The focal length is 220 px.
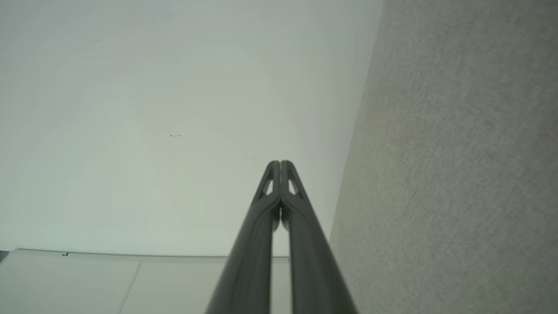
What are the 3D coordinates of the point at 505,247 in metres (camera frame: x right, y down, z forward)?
(0.143, 0.058, 0.125)

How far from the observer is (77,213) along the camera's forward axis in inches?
31.58

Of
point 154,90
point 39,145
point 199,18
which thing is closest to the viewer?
point 199,18

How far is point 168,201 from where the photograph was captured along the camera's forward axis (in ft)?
2.53

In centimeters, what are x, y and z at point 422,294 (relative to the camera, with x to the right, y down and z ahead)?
(14.0, 13.6, 19.9)

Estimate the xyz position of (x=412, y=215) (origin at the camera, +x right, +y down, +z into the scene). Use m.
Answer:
(0.139, 0.063, 0.217)

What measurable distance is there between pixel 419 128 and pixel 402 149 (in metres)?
0.04

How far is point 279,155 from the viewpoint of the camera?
696mm

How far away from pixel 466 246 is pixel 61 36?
855 millimetres

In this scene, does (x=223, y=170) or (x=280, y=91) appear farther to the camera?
(x=223, y=170)

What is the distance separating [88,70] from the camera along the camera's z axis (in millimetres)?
549

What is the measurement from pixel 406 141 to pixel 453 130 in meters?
0.06

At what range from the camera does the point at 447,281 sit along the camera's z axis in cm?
16.9

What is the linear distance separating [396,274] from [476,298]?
0.11 m

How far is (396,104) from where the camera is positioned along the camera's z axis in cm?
24.8

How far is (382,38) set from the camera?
0.966 ft

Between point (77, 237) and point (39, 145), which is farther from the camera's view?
point (77, 237)

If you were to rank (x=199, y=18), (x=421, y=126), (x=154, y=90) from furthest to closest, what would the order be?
(x=154, y=90)
(x=199, y=18)
(x=421, y=126)

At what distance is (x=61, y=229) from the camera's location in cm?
84.9

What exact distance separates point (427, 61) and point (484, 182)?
120mm

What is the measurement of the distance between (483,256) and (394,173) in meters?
0.12

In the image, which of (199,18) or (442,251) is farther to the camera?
(199,18)

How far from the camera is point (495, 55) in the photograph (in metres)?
0.13
